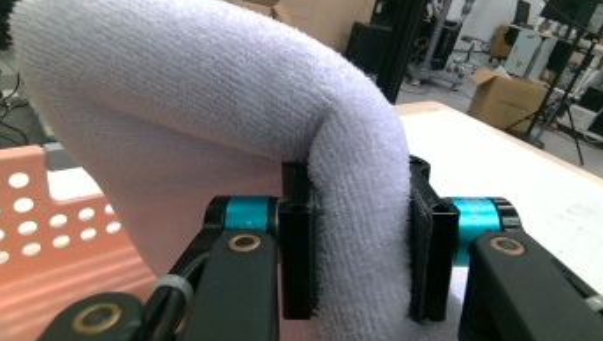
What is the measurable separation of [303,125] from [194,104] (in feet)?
0.080

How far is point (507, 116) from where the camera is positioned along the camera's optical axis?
2.800 metres

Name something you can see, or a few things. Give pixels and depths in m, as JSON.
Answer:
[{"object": "pink basket wall", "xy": [2, 245], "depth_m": 0.215}, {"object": "towel", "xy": [206, 104], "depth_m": 0.084}]

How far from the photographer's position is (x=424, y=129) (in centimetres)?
62.5

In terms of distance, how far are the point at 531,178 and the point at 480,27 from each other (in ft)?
14.415

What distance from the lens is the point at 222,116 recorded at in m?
0.085

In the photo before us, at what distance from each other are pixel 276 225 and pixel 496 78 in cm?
307.9

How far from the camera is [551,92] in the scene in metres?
2.651

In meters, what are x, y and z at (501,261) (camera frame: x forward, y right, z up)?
(0.065, 0.035, -0.016)

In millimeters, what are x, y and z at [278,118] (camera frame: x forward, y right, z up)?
(84, -5, 11)

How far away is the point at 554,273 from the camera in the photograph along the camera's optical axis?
0.201ft

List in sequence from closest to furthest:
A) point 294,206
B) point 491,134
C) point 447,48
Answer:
point 294,206 < point 491,134 < point 447,48

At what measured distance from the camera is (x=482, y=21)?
4.211m

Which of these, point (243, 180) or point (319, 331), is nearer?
point (319, 331)

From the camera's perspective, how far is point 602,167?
2.563 meters

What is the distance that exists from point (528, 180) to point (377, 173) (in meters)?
0.547

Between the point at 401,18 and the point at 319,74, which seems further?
the point at 401,18

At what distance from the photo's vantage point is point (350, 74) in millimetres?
87
